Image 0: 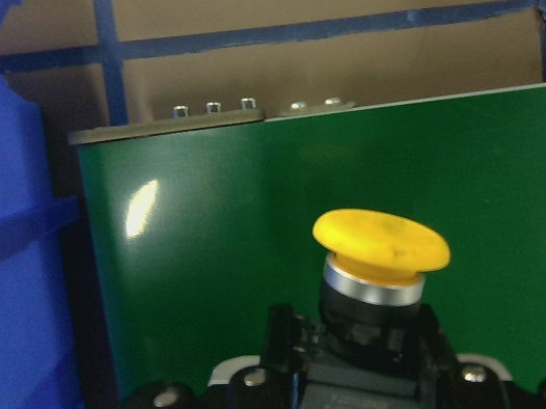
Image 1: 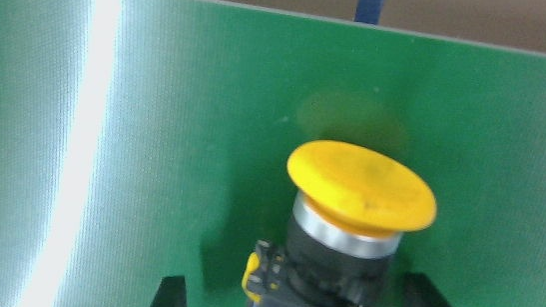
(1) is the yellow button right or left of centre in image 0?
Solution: right
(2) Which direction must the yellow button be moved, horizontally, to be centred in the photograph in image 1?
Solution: left
